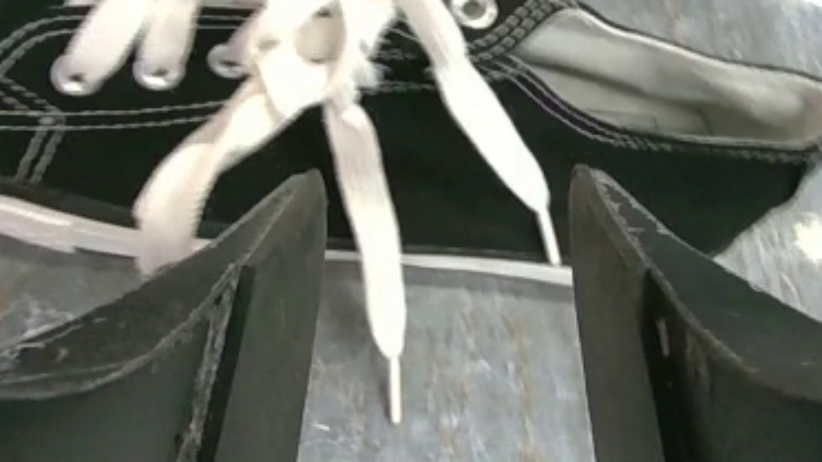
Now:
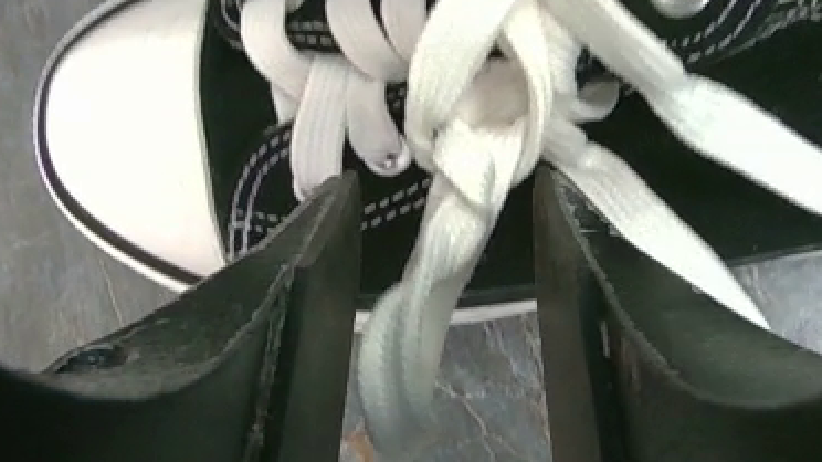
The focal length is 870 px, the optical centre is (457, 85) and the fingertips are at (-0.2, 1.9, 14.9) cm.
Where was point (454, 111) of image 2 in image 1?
[291, 34]
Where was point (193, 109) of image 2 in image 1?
out of view
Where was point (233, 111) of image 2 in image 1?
out of view
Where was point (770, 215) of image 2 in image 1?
[456, 214]
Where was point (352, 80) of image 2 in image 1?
out of view
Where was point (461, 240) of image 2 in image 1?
[254, 133]
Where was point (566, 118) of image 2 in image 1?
[354, 76]
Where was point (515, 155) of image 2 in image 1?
[320, 86]
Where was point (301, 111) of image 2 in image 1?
[108, 0]
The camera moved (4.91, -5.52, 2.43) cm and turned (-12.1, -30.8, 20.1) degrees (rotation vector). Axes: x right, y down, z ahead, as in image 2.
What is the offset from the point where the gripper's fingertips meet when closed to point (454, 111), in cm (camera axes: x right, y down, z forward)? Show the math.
In image 1: (291, 34)
Lens distortion: small
Corrected for the turn = (291, 34) rotated by (12.1, 30.8, -20.1) degrees = (724, -184)
Disparity in y = -184 - 111 = -295 px
Pixels from centre = -184 - 85 = -269 px
Depth = (focal length * move down - pixels from centre * move ahead) / disparity = (870 * (-5.52) - (-269) * 2.43) / (-295) = (-4802.4 - (-653.67)) / (-295) = -4148.73 / (-295) = 14.1 cm
Right of the camera = (x - centre x) * depth / focal length = (454 - 457) * 14.1 / 870 = 0.0 cm
Down from the camera = (y - centre y) * depth / focal length = (111 - 85) * 14.1 / 870 = 0.4 cm
Offset = (right, down, depth) - fingertips = (0.0, 0.4, 14.1) - (-0.2, 1.9, 14.9) = (0.2, -1.5, -0.8) cm
Is that point where the fingertips would close? maybe
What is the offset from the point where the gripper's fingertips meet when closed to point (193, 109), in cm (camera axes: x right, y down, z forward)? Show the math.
In image 1: out of view, so can't triangulate
Depth by eye ≈ 18.3 cm
Right of the camera = (x - centre x) * depth / focal length = (193 - 457) * 18.3 / 870 = -5.6 cm
Down from the camera = (y - centre y) * depth / focal length = (109 - 85) * 18.3 / 870 = 0.5 cm
Offset = (right, down, depth) - fingertips = (-5.6, 0.5, 18.3) - (-0.2, 1.9, 14.9) = (-5.4, -1.4, 3.4) cm
Is that point where the fingertips would close? no
